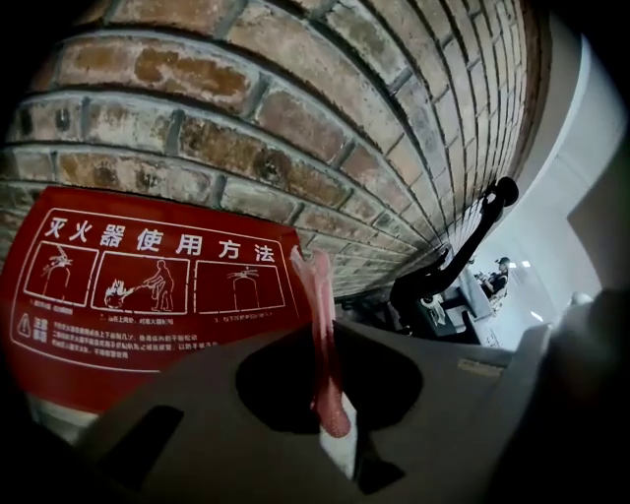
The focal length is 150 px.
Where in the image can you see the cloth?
[321, 324]

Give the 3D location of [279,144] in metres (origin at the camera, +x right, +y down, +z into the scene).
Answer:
(-0.044, -0.117, 0.142)

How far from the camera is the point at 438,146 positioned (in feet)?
0.667

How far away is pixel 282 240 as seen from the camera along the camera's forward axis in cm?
19.9

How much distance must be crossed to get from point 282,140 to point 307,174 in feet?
0.188

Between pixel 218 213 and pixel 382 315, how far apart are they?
1229 mm

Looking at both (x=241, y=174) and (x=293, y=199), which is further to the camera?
(x=293, y=199)

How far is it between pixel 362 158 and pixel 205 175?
0.682 ft

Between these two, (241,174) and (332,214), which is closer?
(241,174)

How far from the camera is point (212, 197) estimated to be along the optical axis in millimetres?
160

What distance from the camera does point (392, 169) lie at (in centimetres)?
22.5

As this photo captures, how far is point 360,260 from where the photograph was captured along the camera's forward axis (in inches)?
20.02

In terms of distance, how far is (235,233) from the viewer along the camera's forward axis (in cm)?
15.6

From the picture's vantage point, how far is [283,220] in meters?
0.239

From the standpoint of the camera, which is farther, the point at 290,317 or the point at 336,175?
the point at 336,175

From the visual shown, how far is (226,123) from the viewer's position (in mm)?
105

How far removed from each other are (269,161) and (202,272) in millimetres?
138

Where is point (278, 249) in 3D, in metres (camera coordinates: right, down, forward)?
(-0.051, 0.000, 0.185)
